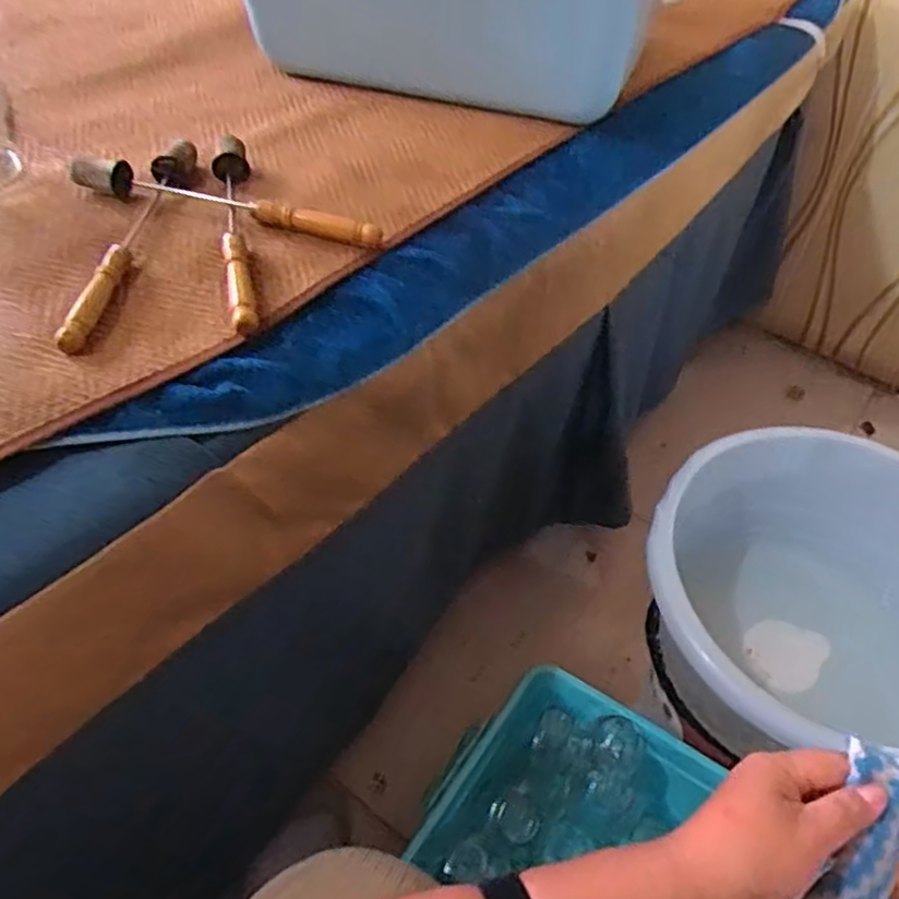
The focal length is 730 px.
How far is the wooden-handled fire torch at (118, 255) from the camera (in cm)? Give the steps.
Endpoints: (191, 142), (70, 355)
Real size ~ 17.9 cm
Apparent size = sqrt((191 - 70)**2 + (355 - 142)**2) = 245 px
Distance = focal length * real size / apparent size = 730 * 17.9 / 245 = 53.3 cm
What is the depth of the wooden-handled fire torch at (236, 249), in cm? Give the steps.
Endpoints: (225, 135), (251, 334)
Real size ~ 15.1 cm
Apparent size = sqrt((251 - 225)**2 + (334 - 135)**2) = 201 px
Distance = focal length * real size / apparent size = 730 * 15.1 / 201 = 54.8 cm
